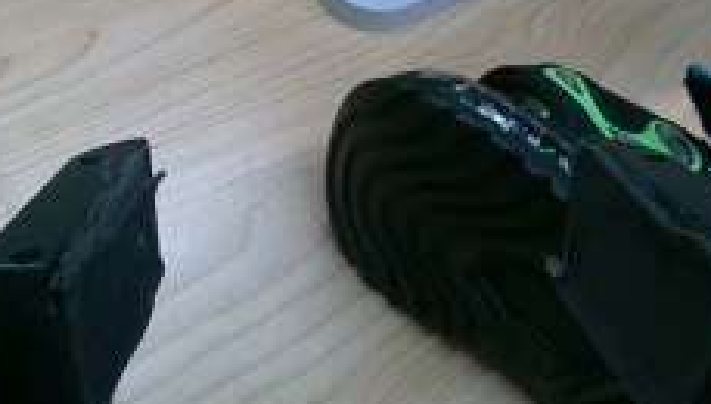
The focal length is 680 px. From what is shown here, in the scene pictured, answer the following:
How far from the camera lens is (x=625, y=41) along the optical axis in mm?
299

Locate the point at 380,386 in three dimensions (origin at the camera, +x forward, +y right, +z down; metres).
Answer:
(0.203, 0.007, 0.055)

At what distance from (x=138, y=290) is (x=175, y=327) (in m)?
0.110

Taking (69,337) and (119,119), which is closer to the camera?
(69,337)

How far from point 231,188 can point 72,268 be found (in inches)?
6.13

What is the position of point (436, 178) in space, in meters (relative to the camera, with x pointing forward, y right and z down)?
(0.174, 0.020, -0.006)

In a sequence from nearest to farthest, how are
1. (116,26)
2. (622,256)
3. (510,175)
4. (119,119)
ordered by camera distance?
1. (622,256)
2. (510,175)
3. (119,119)
4. (116,26)

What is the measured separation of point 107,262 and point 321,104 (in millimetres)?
177

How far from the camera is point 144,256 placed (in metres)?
0.099

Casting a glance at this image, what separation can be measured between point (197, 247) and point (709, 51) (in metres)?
0.240

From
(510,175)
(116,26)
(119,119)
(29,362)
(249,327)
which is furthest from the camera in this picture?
(116,26)

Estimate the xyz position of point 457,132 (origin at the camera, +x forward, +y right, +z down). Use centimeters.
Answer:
(16.5, 2.4, -1.7)

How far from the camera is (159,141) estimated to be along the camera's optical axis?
233 mm

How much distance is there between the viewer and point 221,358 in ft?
0.650

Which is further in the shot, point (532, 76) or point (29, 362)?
point (532, 76)

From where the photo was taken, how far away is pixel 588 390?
0.176 m

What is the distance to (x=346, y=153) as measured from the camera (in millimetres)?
196

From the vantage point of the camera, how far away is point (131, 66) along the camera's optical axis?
0.248 meters

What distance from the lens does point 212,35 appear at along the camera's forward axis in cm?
26.2

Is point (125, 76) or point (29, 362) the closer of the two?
point (29, 362)

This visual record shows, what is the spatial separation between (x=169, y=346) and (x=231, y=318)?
0.79 inches

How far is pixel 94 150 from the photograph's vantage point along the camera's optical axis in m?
0.101

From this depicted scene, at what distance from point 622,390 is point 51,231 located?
0.469ft
